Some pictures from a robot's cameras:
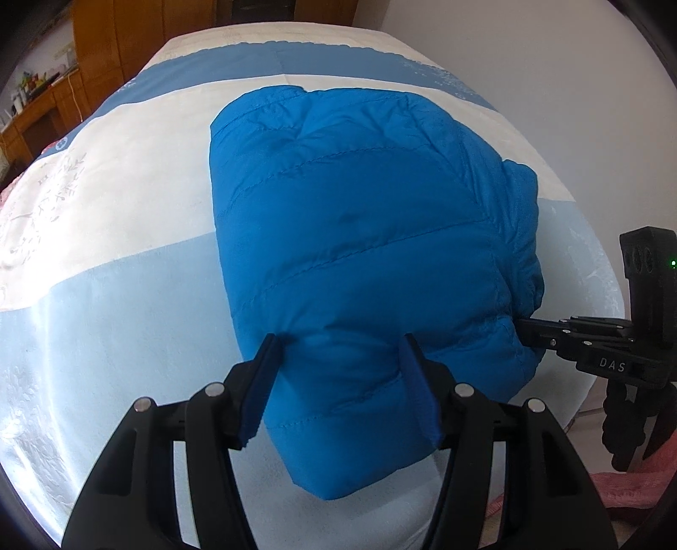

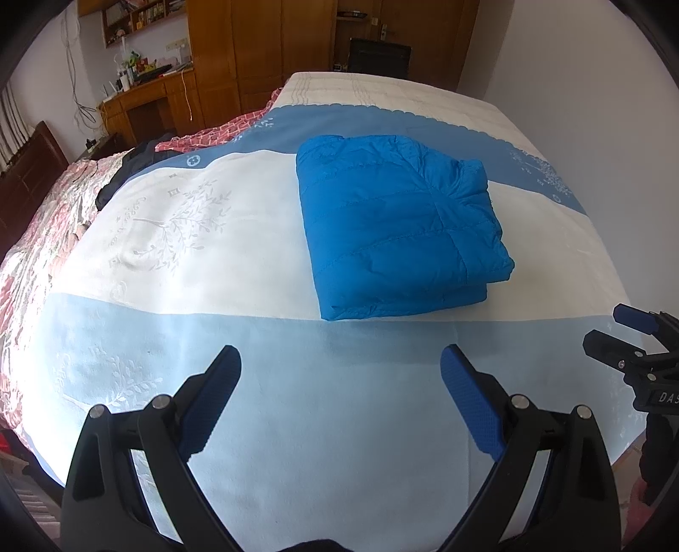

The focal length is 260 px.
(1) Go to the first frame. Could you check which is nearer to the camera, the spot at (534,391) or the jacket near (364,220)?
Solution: The jacket near (364,220).
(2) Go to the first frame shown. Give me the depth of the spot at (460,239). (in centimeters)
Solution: Roughly 14.3 cm.
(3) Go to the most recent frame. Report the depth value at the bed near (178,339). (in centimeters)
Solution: Roughly 26.9 cm.
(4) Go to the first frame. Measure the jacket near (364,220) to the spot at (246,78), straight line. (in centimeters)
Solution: Roughly 40.5 cm.
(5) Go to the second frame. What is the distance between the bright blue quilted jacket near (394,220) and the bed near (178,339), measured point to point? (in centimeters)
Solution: Roughly 28.1 cm.
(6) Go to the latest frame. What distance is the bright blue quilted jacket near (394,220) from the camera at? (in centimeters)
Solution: Roughly 24.3 cm.
